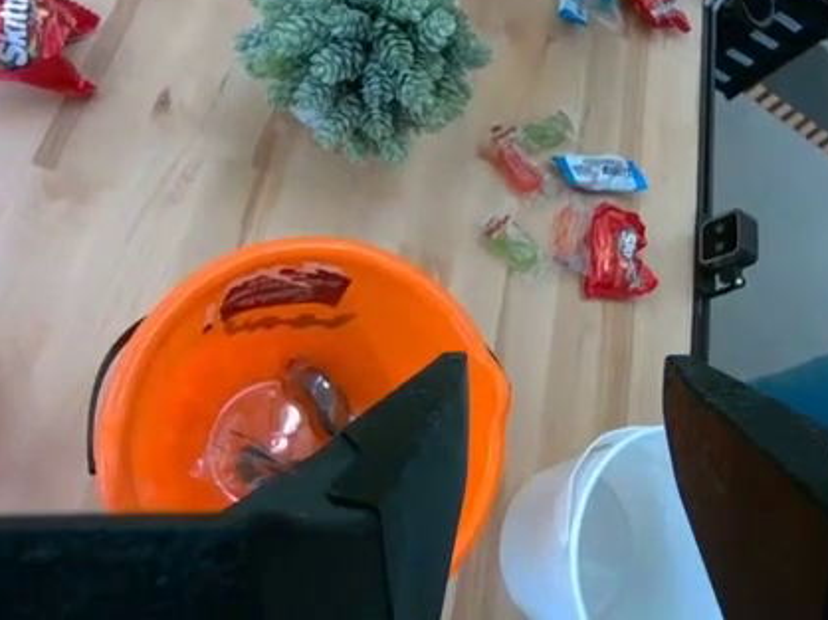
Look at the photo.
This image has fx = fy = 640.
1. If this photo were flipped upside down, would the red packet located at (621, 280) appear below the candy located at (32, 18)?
no
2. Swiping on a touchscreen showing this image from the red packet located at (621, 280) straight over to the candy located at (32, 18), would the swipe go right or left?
left
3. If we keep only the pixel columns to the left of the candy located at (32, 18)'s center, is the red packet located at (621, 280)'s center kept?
no
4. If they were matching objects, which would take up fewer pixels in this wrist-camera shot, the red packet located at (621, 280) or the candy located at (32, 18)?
the red packet
